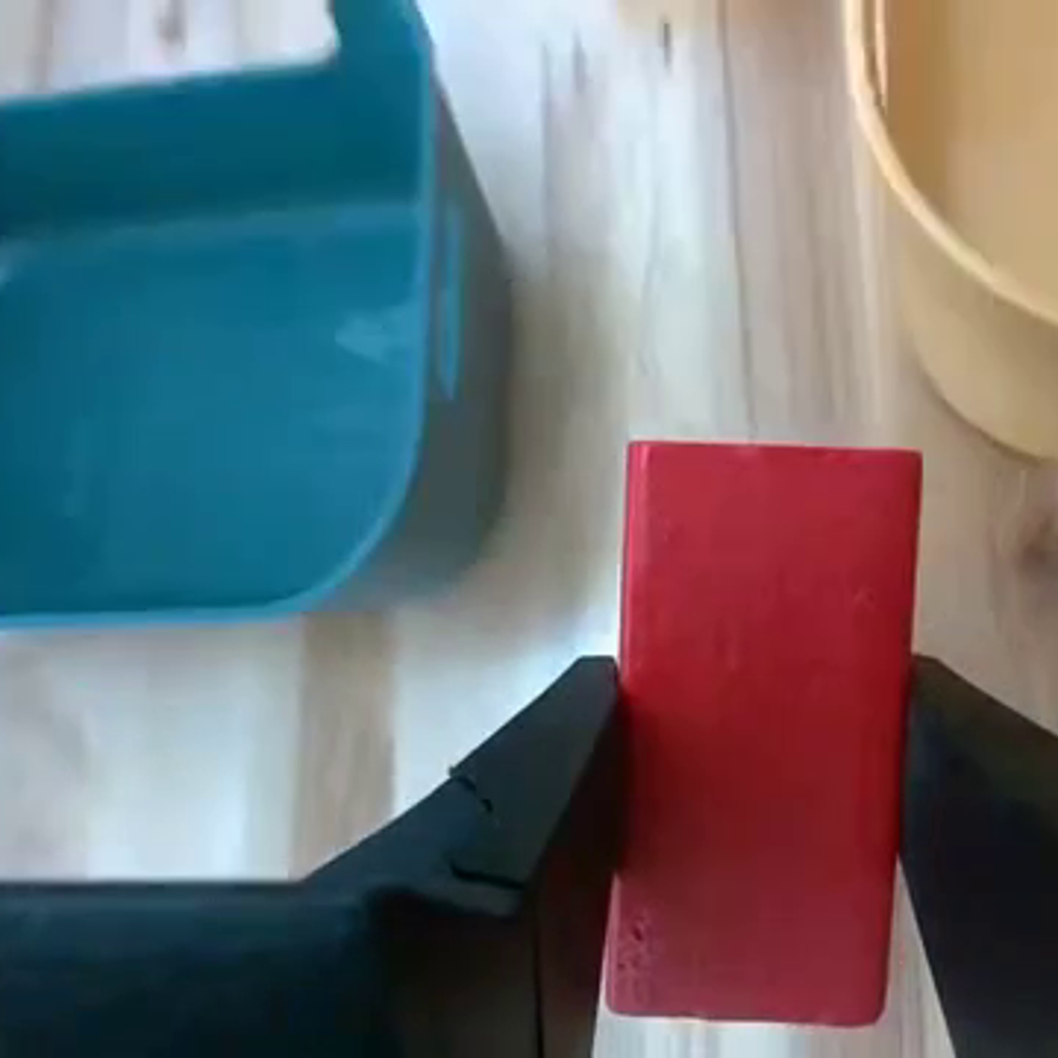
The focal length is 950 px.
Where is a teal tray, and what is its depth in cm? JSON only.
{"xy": [119, 333], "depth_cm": 28.5}
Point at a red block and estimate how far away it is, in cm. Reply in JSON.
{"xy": [771, 530], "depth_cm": 9.5}
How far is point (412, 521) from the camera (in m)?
0.188
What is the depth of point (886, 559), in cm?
9.4
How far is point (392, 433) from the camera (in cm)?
26.6
